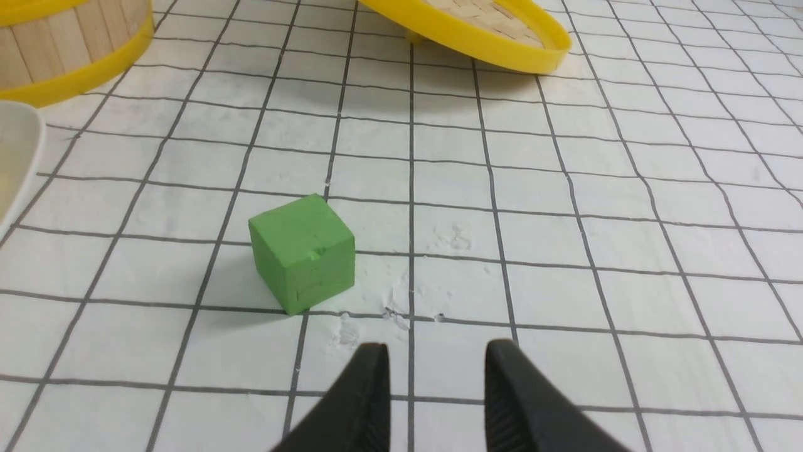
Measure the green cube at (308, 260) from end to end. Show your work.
Actual span ≈ 4.6 cm
Opposite edges: (282, 205), (327, 297)
Span in pixels = √((327 - 282)² + (297 - 205)²) = 102 px
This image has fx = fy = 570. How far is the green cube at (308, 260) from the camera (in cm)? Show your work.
Depth = focal length × actual span / span in pixels = 570 × 4.6 / 102 = 25.7 cm
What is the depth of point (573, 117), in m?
0.397
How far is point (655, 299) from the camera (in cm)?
28.2
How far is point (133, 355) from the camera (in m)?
0.234
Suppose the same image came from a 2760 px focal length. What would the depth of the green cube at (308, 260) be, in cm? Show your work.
Depth = focal length × actual span / span in pixels = 2760 × 4.6 / 102 = 124.5 cm
